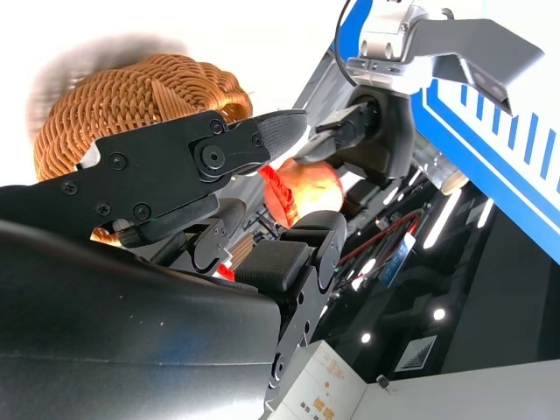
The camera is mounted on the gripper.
How much farther from the viewer is point (503, 249) than the apple at (311, 184) (metres)? Digits only. Answer: 3.07
Who's closer to the camera, the wicker basket at (122, 101) or point (388, 330)? Answer: wicker basket at (122, 101)
How far away does point (183, 77) sit from the point where this was shot (metres)? Digits only. Answer: 0.25
Estimate the real-world distance between point (503, 249) and the wicker basket at (122, 101). I need it in metres. Digits only. Answer: 3.89
Is point (514, 338) nearer to the camera than point (345, 346), or the other way round? Answer: point (514, 338)
Which sits closer to the camera, point (438, 311) or point (18, 160), in this frame? Answer: point (18, 160)
Point (388, 330) is how far from the apple at (311, 184) (metres)? Digits only. Answer: 3.77
